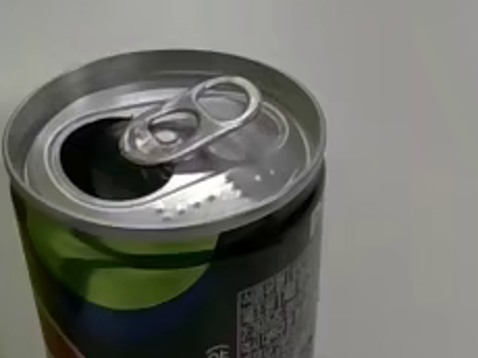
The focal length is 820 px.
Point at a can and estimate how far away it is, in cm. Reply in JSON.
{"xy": [173, 248], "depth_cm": 11.7}
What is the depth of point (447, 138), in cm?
30.7
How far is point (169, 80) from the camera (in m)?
0.148
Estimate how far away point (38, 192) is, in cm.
12.3
